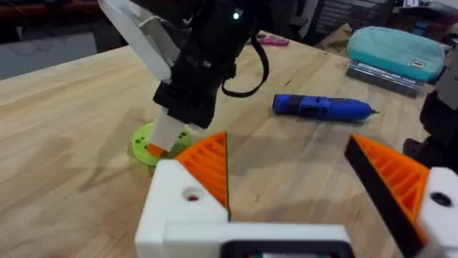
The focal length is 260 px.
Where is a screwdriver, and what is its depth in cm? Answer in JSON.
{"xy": [320, 106], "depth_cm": 52.0}
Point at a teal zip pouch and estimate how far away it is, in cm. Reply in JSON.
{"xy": [395, 49], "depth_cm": 70.2}
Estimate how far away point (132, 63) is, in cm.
63.2
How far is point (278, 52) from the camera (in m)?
0.828
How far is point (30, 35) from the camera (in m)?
1.305
